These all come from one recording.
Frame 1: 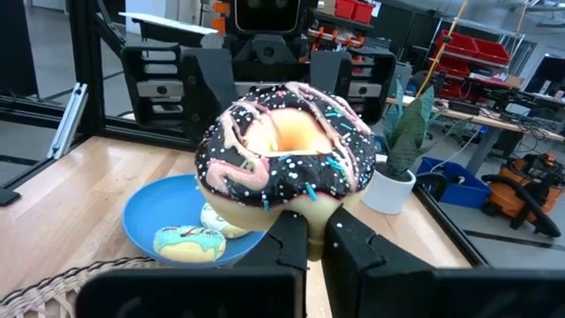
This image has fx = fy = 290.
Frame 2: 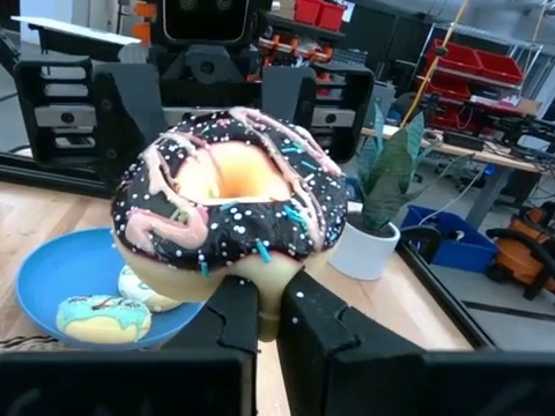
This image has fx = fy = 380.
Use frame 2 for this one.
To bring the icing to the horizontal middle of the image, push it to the right.
